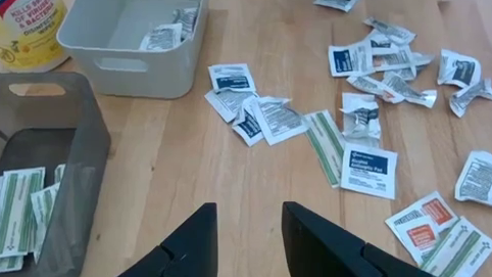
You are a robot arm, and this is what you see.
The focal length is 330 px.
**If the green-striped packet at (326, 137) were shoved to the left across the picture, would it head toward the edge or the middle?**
the middle

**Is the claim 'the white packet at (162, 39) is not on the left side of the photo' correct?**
no

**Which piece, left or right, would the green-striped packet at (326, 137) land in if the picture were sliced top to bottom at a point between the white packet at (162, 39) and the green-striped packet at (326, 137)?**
right

